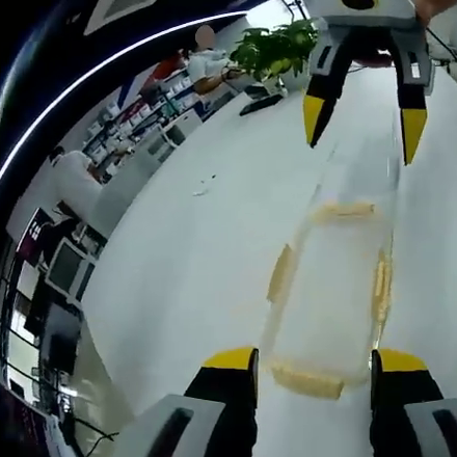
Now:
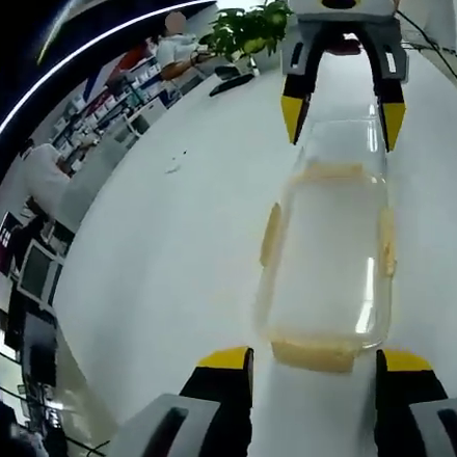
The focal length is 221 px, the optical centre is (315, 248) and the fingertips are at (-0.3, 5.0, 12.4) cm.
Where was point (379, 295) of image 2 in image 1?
[370, 339]
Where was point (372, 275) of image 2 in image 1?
[366, 319]
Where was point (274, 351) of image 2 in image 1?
[275, 377]
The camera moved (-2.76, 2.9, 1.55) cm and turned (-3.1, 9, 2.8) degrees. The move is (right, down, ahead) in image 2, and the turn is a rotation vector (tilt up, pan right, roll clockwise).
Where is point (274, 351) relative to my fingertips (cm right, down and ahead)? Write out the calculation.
Match in image 1: (275, 377)
Lens distortion: too large to triangulate
Estimated depth ≈ 15.9 cm
Right of the camera ≈ -3.2 cm
Down from the camera ≈ 8.2 cm
Offset = (right, down, depth) − fingertips = (-3.2, 8.2, 15.9) − (-0.3, 5.0, 12.4) = (-2.9, 3.2, 3.5) cm
Would closing now pinch that exact spot? no
